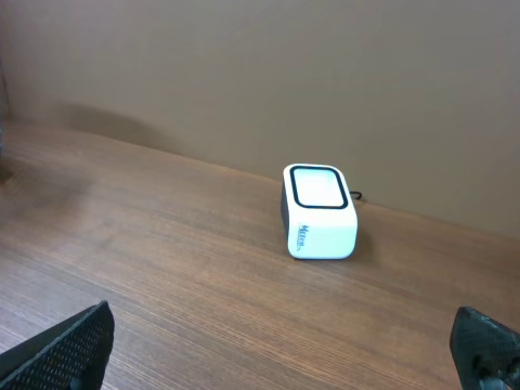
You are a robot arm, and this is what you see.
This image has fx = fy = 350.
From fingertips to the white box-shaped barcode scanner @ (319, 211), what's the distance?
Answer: Right now, the white box-shaped barcode scanner @ (319, 211) is 35.5 centimetres from the gripper tips.
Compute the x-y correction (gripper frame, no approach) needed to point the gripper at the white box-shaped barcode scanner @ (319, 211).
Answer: Aligning the claw with the white box-shaped barcode scanner @ (319, 211) in the gripper frame takes 4.4 centimetres to the right and 13.4 centimetres down.
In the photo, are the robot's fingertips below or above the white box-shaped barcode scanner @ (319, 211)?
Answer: In the photo, the robot's fingertips are below the white box-shaped barcode scanner @ (319, 211).
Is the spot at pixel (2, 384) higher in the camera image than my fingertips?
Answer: No.
